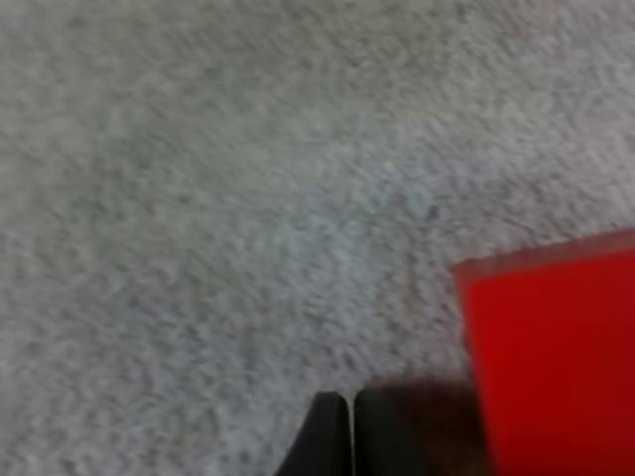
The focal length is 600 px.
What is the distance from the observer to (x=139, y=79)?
0.396 feet

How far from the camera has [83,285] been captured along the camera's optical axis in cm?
12.5

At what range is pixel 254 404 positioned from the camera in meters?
0.123

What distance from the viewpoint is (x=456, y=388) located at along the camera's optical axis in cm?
11.8

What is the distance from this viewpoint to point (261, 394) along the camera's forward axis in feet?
0.402

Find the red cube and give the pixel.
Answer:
(555,358)

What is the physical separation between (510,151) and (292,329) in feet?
0.177

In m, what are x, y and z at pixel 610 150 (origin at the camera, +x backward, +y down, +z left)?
(-0.111, -0.018, -0.051)

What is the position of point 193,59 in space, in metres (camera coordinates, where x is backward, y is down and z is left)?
(-0.119, -0.037, 0.027)

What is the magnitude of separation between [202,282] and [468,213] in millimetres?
54

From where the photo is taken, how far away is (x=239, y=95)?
11.8 cm

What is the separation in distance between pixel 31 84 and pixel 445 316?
0.313 feet

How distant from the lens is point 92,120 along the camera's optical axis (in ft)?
0.402

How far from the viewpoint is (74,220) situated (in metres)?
0.125
